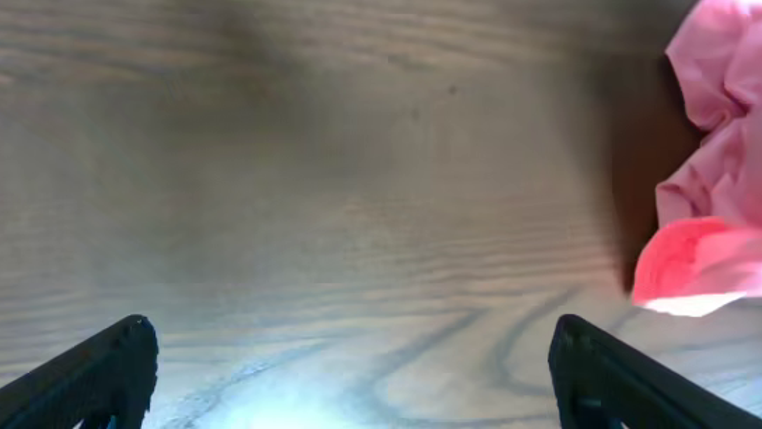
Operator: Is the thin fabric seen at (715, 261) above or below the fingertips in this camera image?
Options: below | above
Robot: above
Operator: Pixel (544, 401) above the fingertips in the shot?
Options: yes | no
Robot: no
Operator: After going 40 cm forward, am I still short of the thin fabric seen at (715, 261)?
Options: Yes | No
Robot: No
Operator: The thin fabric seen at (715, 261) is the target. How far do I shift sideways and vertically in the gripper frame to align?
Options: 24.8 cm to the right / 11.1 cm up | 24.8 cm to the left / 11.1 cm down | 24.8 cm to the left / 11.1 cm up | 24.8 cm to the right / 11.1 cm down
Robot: 24.8 cm to the right / 11.1 cm down
